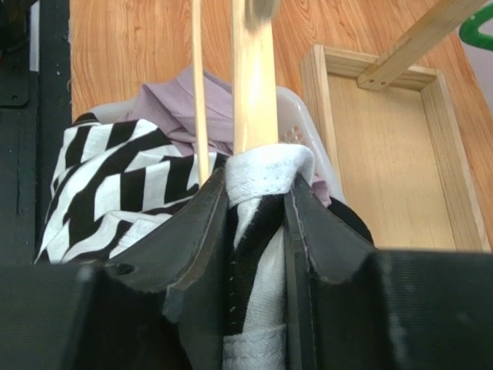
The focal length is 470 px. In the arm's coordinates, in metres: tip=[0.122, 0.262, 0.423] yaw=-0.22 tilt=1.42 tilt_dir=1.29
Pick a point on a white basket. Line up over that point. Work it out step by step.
White basket: at (294, 122)
Where the gripper would land: (253, 179)
Gap right in the picture: about 0.172 m
Gap up in the picture: about 0.227 m
Picture right, in the arm's axes = (cos(yaw), sin(yaw)) = (cos(-0.22), sin(-0.22)) = (0.976, -0.218)
Picture up, in the arm's axes = (-sin(yaw), cos(yaw)) = (0.218, 0.976)
Move = gap right * picture right + gap up * picture up = 0.172 * (0.976, -0.218) + 0.227 * (0.218, 0.976) = (0.217, 0.184) m
Target = tip + move = (0.122, 0.262) + (0.217, 0.184) = (0.339, 0.446) m
Distance to move = sqrt(0.217^2 + 0.184^2) = 0.285 m
Lined up before moving (within 0.02 m)? 0.285 >= 0.02, so no
